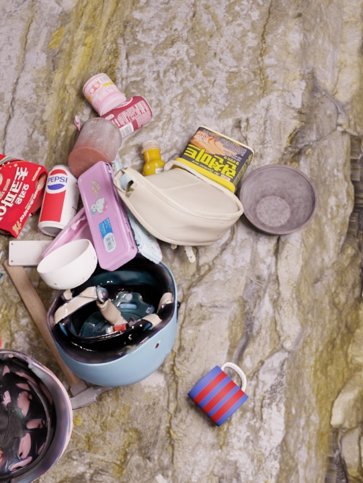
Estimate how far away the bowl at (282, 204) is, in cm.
119.3
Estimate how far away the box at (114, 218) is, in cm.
113.2
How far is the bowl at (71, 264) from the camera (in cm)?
107.6
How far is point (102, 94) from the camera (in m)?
1.277
